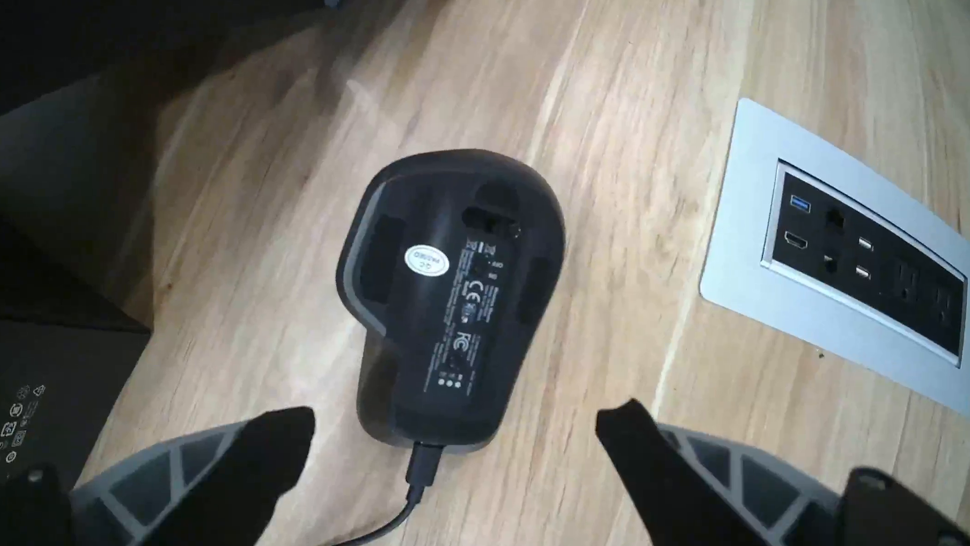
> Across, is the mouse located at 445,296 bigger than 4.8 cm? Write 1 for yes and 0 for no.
1
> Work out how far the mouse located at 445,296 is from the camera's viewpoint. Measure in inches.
6.2
